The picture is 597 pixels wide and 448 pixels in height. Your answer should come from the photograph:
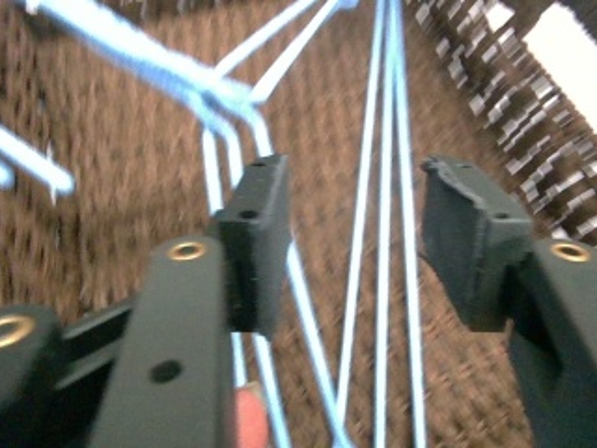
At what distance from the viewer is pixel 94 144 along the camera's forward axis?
0.750ft

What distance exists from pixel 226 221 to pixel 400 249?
0.500 feet

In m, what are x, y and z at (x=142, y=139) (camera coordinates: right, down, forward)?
(-0.086, -0.047, 0.233)

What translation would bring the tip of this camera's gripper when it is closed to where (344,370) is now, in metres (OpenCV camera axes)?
(0.009, 0.074, 0.084)

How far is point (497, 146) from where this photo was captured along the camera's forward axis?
243 millimetres

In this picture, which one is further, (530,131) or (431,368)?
(530,131)

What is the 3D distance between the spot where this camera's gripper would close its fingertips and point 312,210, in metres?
0.12

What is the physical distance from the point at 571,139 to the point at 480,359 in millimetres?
121

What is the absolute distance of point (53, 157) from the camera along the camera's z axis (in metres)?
0.22

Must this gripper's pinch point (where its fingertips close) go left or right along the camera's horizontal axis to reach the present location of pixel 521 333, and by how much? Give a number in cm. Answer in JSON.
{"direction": "right", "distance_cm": 2.9}

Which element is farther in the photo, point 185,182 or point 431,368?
point 185,182

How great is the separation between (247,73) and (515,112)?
0.16 m

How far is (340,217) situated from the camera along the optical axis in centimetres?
22.2

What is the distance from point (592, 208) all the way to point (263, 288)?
0.19 metres

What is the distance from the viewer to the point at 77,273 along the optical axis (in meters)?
0.20

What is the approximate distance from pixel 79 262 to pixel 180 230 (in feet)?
0.16

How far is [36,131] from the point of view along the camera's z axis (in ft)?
0.70

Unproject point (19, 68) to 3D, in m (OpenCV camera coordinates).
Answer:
(-0.141, -0.079, 0.216)

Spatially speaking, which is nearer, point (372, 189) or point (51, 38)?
point (372, 189)

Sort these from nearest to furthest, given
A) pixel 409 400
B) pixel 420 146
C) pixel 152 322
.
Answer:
pixel 152 322 < pixel 409 400 < pixel 420 146

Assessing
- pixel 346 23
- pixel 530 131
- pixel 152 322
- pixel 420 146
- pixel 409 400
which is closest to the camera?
pixel 152 322

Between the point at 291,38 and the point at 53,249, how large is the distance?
7.46 inches

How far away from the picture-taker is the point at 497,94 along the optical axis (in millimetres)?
230

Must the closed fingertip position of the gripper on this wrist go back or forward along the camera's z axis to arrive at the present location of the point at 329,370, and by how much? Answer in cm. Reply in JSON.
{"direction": "forward", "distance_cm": 8.4}

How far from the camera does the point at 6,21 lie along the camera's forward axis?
217 mm

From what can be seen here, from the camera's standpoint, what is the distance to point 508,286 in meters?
0.08

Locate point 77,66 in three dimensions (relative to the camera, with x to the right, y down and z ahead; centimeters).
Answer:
(-12.9, -9.3, 24.8)
